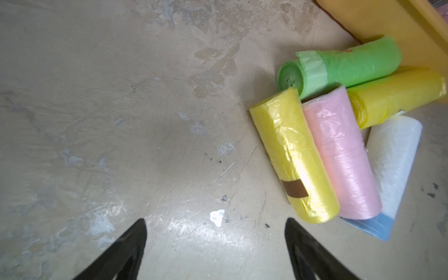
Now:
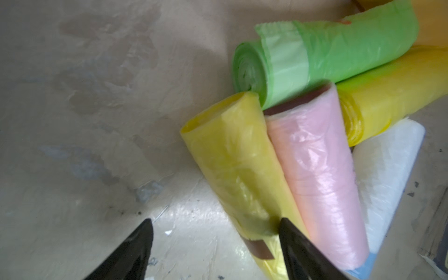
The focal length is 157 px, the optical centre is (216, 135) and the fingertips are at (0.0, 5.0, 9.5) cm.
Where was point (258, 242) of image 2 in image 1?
[296, 182]
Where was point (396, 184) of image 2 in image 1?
[402, 163]
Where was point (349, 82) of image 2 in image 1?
[356, 86]
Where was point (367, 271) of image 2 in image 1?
[386, 232]
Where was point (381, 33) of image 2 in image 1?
[373, 57]
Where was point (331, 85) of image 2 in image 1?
[342, 85]
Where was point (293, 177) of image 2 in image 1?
[320, 143]
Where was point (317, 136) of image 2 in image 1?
[334, 113]
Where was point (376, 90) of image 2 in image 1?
[374, 91]
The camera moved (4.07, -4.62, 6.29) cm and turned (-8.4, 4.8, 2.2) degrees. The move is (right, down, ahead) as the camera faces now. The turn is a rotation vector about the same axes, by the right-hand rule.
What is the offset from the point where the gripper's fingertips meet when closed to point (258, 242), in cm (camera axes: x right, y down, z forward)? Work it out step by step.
Match in image 1: (296, 182)
Lens distortion: small
Corrected for the turn = (296, 182) rotated by (8.4, -4.8, -2.2) degrees = (279, 154)
Parallax in y = 154 - 242 = -88 px
Pixels from centre = 154 - 135 = 19 px
Depth = (focal length * move down - pixels from centre * move ahead) / parallax = (157 * (-4.62) - 19 * 6.29) / (-88) = (-725.34 - 119.51) / (-88) = -844.85 / (-88) = 9.6 cm
Right of the camera ≈ 2.6 cm
Down from the camera ≈ 6.1 cm
Offset = (right, down, depth) - fingertips = (2.6, 6.1, 9.6) - (0.0, 5.0, 9.5) = (2.6, 1.1, 0.1) cm
Would the fingertips close on that exact spot? maybe
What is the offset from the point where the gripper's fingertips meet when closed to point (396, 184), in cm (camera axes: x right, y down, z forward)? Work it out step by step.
Match in image 1: (402, 163)
Lens distortion: small
Corrected for the turn = (402, 163) rotated by (8.4, -4.8, -2.2) degrees = (372, 132)
Parallax in y = 132 - 184 = -52 px
Pixels from centre = 132 - 135 = -3 px
Depth = (focal length * move down - pixels from centre * move ahead) / parallax = (157 * (-4.62) - (-3) * 6.29) / (-52) = (-725.34 - (-18.87)) / (-52) = -706.47 / (-52) = 13.6 cm
Right of the camera ≈ 15.6 cm
Down from the camera ≈ 3.9 cm
Offset = (right, down, depth) - fingertips = (15.6, 3.9, 13.6) - (0.0, 5.0, 9.5) = (15.6, -1.1, 4.1) cm
Would the fingertips close on that exact spot? no
